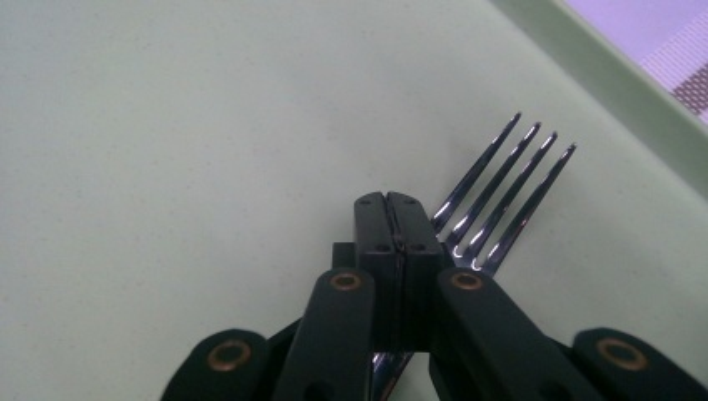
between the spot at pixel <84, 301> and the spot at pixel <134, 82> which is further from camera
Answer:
Comparing how far the spot at pixel <84, 301> and the spot at pixel <134, 82> are from the camera, the farther is the spot at pixel <134, 82>.
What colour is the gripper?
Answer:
Black
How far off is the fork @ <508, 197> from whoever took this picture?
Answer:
The z-distance from the camera to the fork @ <508, 197> is 11.6 cm.
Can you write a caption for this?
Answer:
A gripper is positioned over a metal fork on a pale tray.
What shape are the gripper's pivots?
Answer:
Round
